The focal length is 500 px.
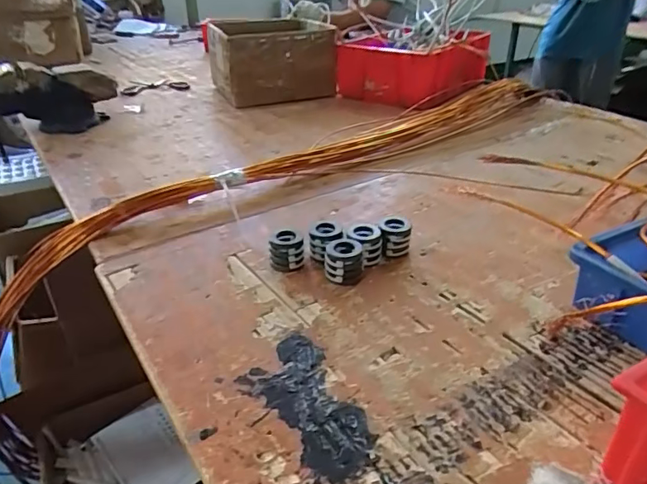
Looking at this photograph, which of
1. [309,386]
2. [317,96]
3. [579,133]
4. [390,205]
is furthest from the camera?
[317,96]

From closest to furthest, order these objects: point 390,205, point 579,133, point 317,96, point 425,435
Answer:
1. point 425,435
2. point 390,205
3. point 579,133
4. point 317,96

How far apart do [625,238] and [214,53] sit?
4.138 ft

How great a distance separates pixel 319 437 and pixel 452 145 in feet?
2.806

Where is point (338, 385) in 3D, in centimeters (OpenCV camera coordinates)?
(1.5, 14.2, 49.1)

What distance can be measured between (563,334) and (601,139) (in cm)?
78.0

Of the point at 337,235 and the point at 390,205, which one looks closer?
the point at 337,235

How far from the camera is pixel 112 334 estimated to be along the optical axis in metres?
1.011

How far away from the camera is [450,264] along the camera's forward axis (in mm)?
687

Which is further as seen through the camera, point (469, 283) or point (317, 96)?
point (317, 96)

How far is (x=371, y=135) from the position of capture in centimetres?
106.6

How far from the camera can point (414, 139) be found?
3.609 ft

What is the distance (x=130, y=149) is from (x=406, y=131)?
2.081 ft

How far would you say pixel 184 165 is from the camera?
101.5 cm

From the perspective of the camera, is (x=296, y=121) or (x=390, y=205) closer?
(x=390, y=205)

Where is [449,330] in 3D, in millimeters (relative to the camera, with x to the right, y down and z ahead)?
(143, 101, 564)

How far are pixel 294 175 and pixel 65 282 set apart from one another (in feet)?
1.587

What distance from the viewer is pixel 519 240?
743 millimetres

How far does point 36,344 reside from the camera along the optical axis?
38.44 inches

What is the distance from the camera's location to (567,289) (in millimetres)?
630

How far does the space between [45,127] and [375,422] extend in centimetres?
117.9

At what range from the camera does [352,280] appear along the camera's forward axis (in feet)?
2.091

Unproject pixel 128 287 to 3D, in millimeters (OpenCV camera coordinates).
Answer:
(-258, 61, 658)
